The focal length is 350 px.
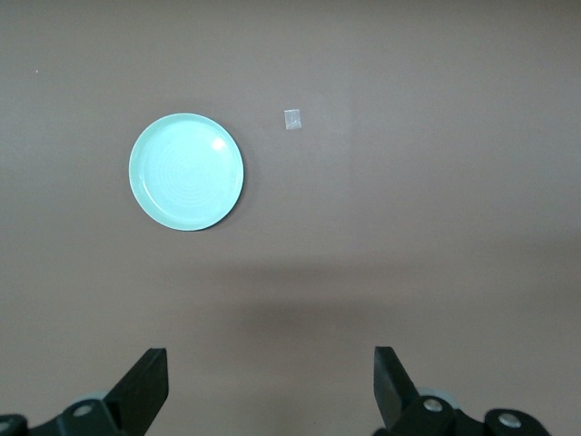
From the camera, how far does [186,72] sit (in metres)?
0.553

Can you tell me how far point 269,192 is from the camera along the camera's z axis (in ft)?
1.875

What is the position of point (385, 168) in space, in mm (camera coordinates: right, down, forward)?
(146, -85, 558)

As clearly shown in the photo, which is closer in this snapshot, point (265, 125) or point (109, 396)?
point (109, 396)

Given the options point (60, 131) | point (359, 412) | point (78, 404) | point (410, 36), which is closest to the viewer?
point (78, 404)

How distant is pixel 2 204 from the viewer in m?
0.592

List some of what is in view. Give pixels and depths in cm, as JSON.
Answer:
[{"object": "green plate", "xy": [186, 173], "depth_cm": 57.0}]

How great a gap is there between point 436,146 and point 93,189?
56.1 cm

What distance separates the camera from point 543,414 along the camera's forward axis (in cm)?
59.8

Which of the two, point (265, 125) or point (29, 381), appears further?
point (29, 381)

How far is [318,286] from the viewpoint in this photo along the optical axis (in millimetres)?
587

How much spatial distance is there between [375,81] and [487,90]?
0.563 feet

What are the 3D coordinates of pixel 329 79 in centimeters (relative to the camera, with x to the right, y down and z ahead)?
(5.7, -22.1, 54.4)

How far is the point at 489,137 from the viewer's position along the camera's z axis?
0.545m

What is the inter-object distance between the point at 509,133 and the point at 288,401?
573 millimetres

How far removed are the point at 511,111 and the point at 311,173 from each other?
32.2 centimetres

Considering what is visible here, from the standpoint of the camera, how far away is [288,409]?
2.025ft

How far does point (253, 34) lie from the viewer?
540 mm
